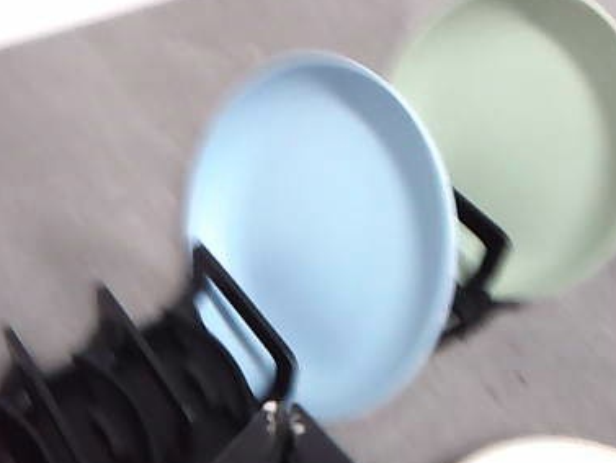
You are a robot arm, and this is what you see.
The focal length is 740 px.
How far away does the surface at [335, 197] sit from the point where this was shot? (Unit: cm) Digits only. 43.3
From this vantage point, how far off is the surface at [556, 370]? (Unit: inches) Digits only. 19.8
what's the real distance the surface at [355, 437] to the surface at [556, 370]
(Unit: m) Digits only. 0.150
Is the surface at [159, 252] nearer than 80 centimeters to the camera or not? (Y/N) Y
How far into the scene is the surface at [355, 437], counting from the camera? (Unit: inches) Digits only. 18.0
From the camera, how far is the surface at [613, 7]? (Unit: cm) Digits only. 84.9
